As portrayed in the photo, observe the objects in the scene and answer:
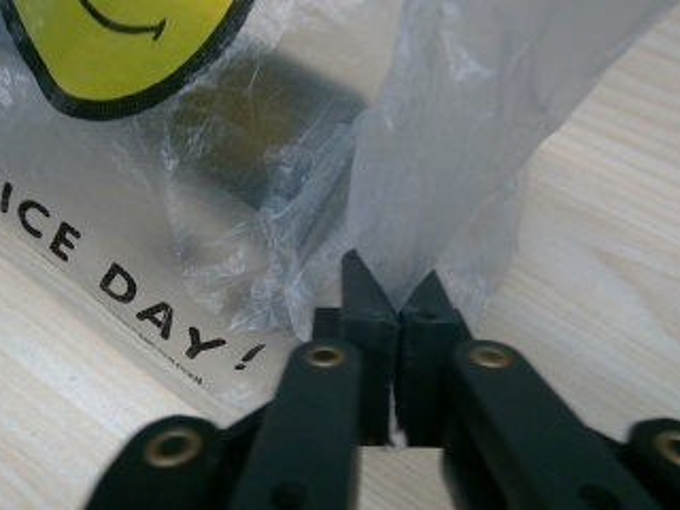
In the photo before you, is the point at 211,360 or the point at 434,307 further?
the point at 211,360

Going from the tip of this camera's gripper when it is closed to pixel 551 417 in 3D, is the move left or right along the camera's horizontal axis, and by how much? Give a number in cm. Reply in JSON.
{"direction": "right", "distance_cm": 1.7}

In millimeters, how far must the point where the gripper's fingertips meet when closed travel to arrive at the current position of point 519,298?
85

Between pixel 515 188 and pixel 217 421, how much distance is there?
0.143m

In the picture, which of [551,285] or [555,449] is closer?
[555,449]

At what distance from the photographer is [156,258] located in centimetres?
16.6

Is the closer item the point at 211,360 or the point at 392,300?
the point at 392,300

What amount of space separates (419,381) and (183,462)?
0.133 feet

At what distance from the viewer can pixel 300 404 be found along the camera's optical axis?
6.1 cm

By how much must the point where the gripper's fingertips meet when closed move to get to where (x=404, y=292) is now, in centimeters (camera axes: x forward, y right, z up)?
(-1.6, 0.4, -0.1)

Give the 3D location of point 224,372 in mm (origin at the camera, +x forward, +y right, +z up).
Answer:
(165, -41, -42)

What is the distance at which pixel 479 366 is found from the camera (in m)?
0.070

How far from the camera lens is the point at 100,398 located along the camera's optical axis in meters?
0.171

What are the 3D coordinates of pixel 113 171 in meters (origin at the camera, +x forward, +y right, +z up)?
(0.168, -0.083, 0.031)

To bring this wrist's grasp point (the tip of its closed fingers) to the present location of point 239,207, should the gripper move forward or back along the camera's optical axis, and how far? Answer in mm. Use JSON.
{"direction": "forward", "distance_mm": 55}

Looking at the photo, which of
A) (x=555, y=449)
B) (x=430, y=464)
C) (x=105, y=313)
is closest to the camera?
(x=555, y=449)

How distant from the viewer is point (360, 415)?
64mm

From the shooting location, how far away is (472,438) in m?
0.063

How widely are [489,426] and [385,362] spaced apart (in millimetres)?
25

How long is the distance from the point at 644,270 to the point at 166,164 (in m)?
0.182

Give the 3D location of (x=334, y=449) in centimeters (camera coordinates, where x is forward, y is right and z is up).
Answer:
(5.3, -0.1, -2.3)

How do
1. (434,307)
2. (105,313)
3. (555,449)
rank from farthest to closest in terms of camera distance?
(105,313) → (434,307) → (555,449)

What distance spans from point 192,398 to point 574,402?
13.6 cm

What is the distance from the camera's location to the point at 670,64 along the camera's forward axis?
0.657 feet

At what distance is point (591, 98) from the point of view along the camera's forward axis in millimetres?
197

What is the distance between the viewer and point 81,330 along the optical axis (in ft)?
0.592

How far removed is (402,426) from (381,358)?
0.49 inches
